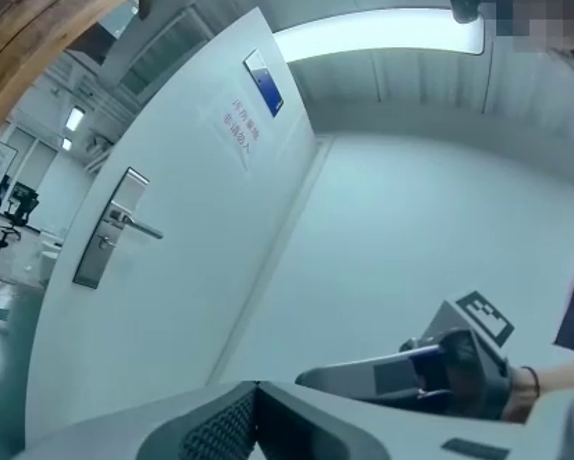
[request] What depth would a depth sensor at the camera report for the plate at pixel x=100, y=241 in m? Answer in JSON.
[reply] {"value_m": 0.417}
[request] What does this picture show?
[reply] The picture shows a tilted, wide-angle view of an open white door with a metal handle, with gripper jaws at the bottom edge and a handheld device bearing a square marker at the lower right.
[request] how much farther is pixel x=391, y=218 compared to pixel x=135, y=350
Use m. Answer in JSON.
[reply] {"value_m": 0.533}
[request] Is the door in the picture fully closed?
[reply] No, the door is open.
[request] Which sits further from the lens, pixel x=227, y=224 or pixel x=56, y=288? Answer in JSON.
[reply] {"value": "pixel x=227, y=224"}
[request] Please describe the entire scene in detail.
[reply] A white door with a metal lever handle stands open, bearing a blue sign and a paper notice with red characters. To the left, a bright room with ceiling lights and what appears to be office furniture is visible, while a plain pale wall lies to the right beneath a long, bright light. Dark gripper jaws occupy the bottom edge, and at the lower right a person's wrist with a dark band is beside a dark device carrying a black-and-white square marker.
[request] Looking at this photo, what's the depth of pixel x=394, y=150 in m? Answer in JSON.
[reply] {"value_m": 1.241}
